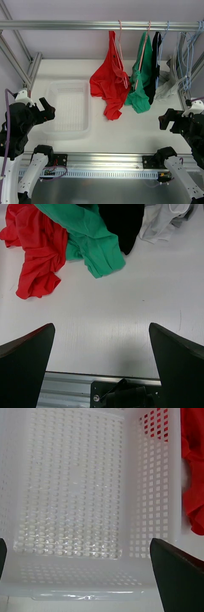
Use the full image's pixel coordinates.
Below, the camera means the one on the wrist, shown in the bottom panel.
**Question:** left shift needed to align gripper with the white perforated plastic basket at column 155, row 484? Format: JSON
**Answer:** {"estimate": false}

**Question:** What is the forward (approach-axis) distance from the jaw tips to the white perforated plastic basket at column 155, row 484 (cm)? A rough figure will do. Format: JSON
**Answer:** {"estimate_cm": 20}

